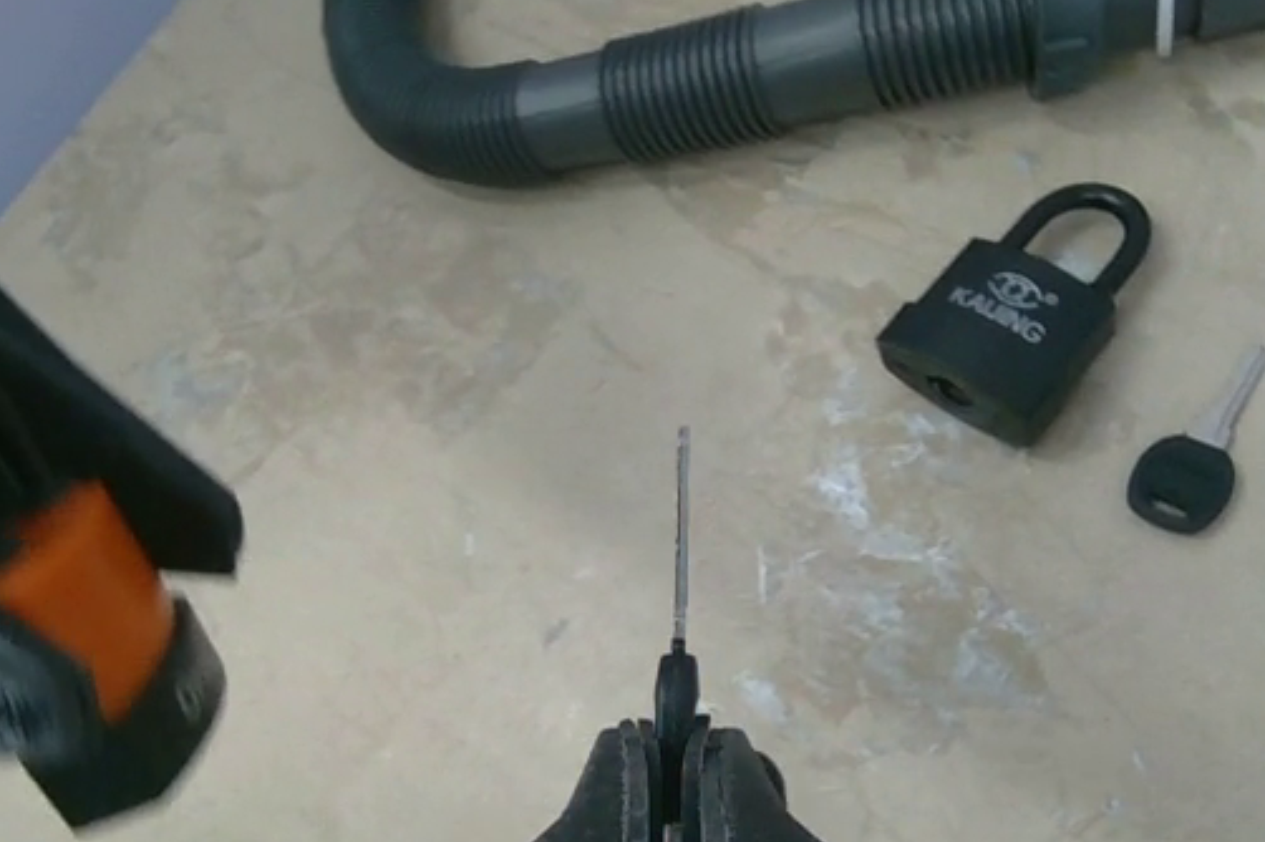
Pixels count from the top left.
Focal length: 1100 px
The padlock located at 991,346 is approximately 2.1 in in width.
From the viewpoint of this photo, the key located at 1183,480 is 12.2 in away.
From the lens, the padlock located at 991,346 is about 12.7 in away.
